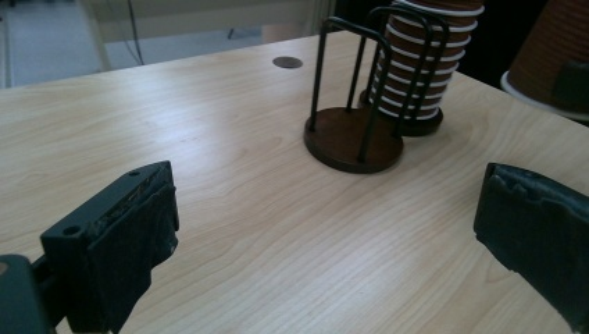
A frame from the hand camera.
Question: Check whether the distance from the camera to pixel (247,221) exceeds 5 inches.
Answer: yes

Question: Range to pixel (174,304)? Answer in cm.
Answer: Looks like 18.7 centimetres.

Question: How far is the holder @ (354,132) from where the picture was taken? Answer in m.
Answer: Estimated at 0.326 metres.

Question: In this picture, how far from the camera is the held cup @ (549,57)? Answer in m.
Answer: Looks like 0.210 metres.

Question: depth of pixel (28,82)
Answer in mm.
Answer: Around 1609 millimetres.

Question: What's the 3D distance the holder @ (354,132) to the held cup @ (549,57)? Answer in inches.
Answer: The distance is about 6.6 inches.

